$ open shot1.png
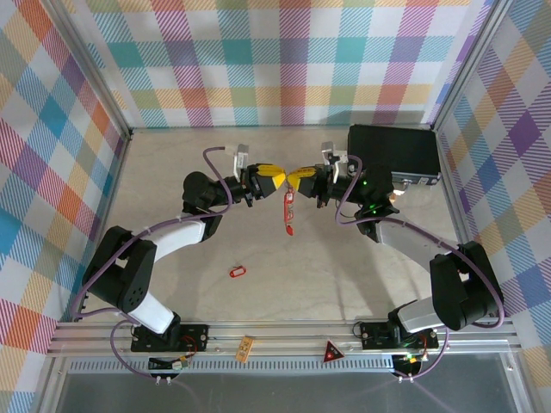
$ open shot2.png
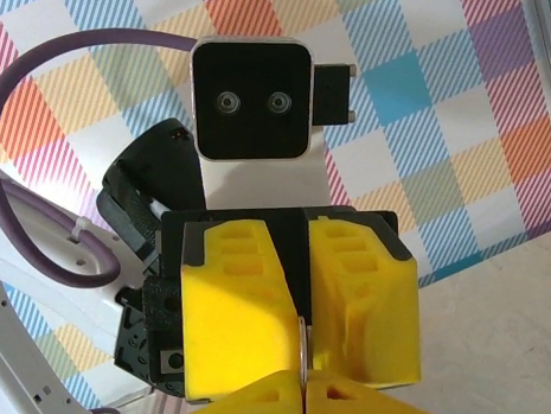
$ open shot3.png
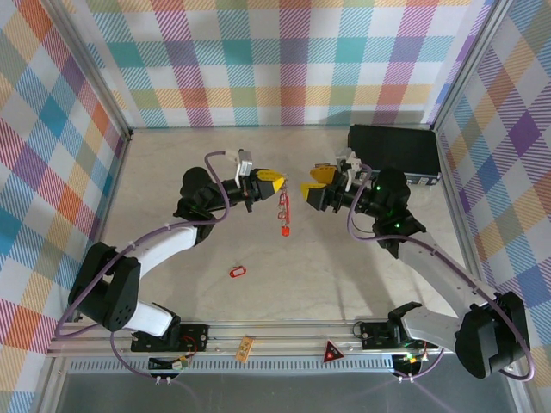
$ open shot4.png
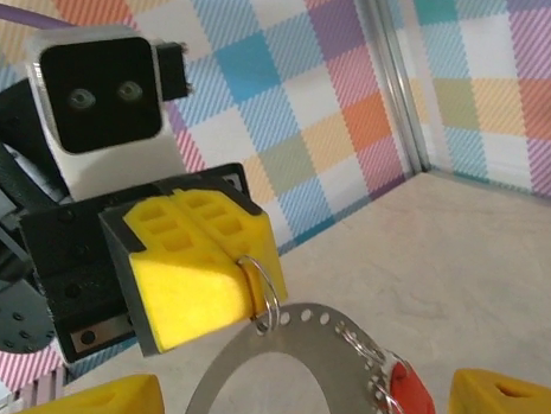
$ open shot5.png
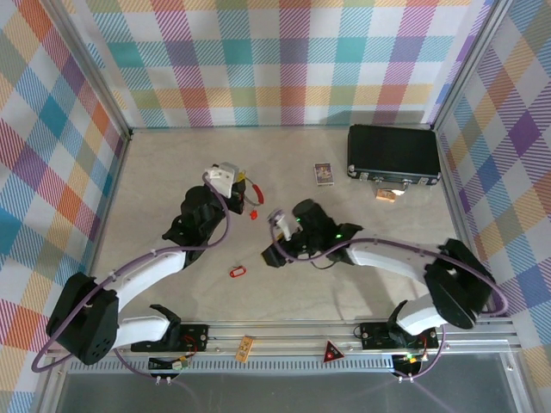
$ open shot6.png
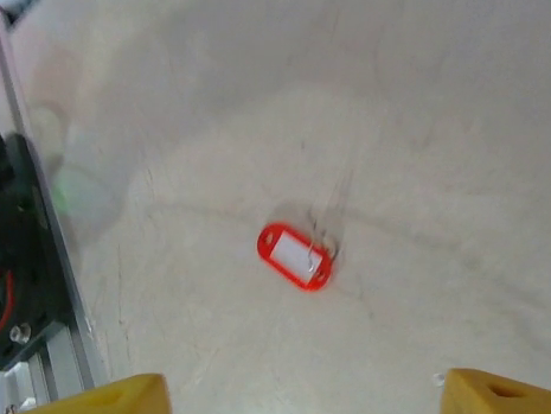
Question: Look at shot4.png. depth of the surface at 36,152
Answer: Roughly 239 millimeters from the viewpoint.

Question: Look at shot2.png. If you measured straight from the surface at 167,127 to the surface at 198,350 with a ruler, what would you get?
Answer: About 172 millimeters, straight-line.

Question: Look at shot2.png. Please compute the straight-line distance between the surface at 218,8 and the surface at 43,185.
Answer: 363 millimeters

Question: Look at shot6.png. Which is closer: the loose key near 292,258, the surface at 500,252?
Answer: The surface at 500,252 sits closer.

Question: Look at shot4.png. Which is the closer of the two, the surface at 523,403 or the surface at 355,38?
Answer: It looks like the surface at 523,403 is nearer.

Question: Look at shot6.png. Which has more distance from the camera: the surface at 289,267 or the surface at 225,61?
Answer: Probably the surface at 225,61.

